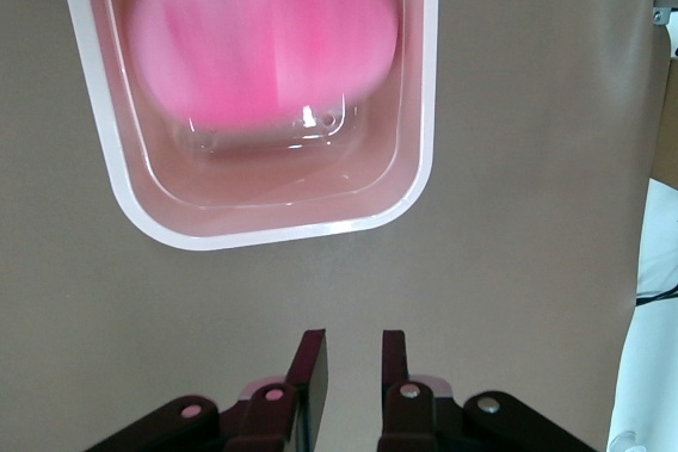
Distance from the claw tips to the tub at x=419, y=140 is estimated at 9.1in.
For the tool tip to get to the toy at x=264, y=31, move it 2.8in left, 5.9in up and 6.9in forward.
